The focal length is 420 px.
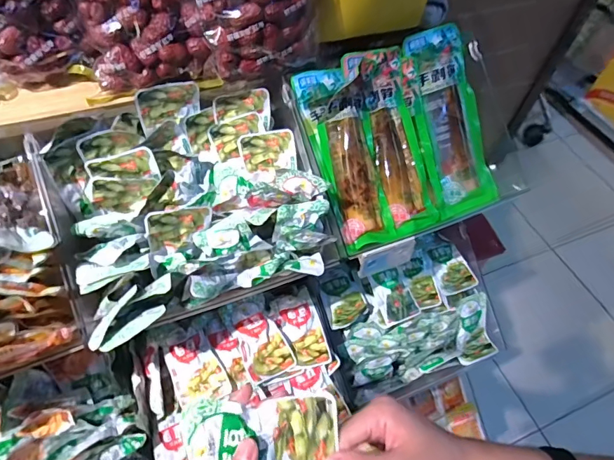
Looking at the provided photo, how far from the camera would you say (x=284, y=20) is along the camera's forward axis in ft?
1.522

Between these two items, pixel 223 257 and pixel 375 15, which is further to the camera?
pixel 375 15

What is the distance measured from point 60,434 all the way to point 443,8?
780 mm

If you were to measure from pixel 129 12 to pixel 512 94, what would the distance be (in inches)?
39.51

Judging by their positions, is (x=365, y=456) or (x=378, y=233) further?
(x=378, y=233)

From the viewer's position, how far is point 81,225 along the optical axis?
0.472 meters

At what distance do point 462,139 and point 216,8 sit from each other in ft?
1.277

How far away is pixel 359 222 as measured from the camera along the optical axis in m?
0.561

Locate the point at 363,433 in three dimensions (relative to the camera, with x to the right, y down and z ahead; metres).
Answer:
(0.046, 0.166, 0.340)

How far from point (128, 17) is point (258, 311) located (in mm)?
408

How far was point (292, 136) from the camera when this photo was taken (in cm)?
54.9

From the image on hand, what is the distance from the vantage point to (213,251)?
1.630 feet

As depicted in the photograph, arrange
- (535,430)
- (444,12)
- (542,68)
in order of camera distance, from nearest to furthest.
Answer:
(444,12) < (542,68) < (535,430)

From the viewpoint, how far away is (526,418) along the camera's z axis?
5.264 ft

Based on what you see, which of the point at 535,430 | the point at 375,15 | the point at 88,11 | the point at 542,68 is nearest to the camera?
the point at 88,11

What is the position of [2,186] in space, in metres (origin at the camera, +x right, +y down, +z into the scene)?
(-0.326, -0.046, 0.445)

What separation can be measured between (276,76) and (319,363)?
16.15 inches

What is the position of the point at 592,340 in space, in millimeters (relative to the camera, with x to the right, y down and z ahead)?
(1171, 453, 1708)

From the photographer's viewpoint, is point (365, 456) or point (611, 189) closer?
point (365, 456)

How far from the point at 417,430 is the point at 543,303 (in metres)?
1.708

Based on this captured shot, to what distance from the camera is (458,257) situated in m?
0.775

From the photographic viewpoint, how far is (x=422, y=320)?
0.729 metres

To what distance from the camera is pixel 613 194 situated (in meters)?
2.365
